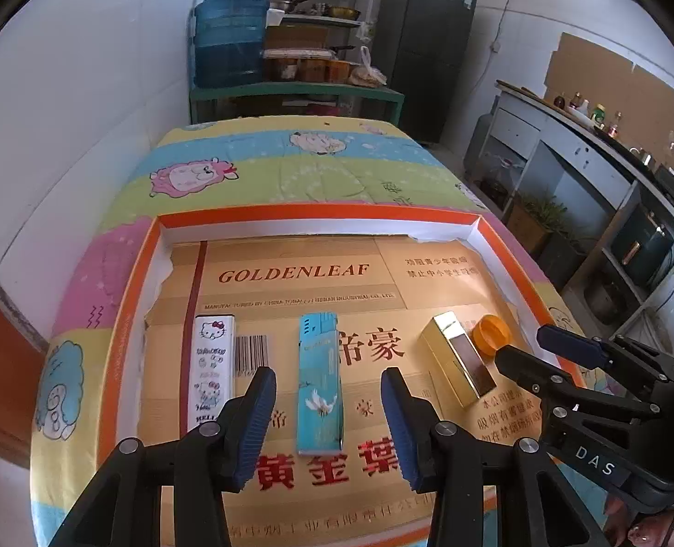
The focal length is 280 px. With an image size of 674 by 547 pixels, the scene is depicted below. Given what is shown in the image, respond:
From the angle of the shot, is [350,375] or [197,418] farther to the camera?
[350,375]

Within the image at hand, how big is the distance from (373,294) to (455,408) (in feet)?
0.325

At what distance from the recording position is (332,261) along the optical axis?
22.5 centimetres

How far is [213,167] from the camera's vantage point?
13.03 inches

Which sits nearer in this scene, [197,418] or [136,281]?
[197,418]

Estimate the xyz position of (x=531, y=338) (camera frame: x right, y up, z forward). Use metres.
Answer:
(0.164, -0.050, 0.194)

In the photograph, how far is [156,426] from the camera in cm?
11.6

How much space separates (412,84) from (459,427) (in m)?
2.288

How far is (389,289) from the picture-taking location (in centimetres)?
21.0

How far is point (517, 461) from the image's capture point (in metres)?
0.054

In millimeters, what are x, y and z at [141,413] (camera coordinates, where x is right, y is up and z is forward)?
(-112, -77, 119)

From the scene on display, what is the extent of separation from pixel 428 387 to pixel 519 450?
0.103 meters

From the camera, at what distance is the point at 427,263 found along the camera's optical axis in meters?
0.242

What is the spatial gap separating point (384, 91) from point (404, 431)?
1.195 m

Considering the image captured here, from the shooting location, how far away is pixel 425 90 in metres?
1.788

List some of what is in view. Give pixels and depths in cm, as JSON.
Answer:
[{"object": "cartoon-print quilt", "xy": [290, 169], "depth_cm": 33.8}, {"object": "orange-rimmed shallow box", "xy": [317, 211], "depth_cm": 22.9}]

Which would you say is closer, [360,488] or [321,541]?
[321,541]

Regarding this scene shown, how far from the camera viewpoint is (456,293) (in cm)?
22.0
